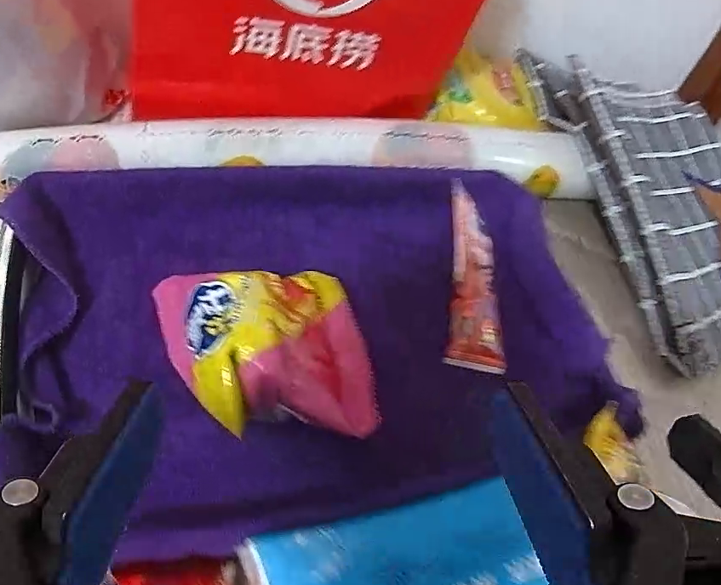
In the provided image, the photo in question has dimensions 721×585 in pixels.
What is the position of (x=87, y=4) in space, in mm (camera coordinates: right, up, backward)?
(-189, 198, -288)

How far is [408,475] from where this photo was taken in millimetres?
265

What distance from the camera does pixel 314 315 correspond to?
25.2 centimetres

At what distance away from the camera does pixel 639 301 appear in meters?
0.401

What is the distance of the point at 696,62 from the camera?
562 millimetres

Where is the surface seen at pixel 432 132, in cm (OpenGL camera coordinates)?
(5.3, 11.5, -36.5)

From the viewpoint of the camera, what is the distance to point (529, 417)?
0.328ft

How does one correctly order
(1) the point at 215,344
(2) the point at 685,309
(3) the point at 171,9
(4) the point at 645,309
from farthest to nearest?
(4) the point at 645,309
(2) the point at 685,309
(3) the point at 171,9
(1) the point at 215,344

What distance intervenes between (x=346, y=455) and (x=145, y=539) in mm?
113

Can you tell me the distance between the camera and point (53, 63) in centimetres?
26.4

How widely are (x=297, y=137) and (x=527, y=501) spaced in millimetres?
276

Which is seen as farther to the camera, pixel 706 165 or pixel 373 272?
pixel 706 165

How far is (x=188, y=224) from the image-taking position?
30.3 cm

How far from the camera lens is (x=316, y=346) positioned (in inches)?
9.34

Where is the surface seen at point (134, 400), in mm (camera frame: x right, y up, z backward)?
(-45, -22, -97)

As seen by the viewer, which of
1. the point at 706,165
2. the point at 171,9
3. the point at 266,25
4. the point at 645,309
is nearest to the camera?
the point at 171,9

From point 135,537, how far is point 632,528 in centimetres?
18.2

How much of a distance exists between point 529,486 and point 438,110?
36.8 cm

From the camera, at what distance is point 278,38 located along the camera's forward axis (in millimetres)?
307

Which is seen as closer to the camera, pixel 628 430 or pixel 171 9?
pixel 171 9

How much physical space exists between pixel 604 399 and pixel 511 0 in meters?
0.376

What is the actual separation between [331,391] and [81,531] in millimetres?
160

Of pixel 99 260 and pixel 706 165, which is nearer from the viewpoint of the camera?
pixel 99 260
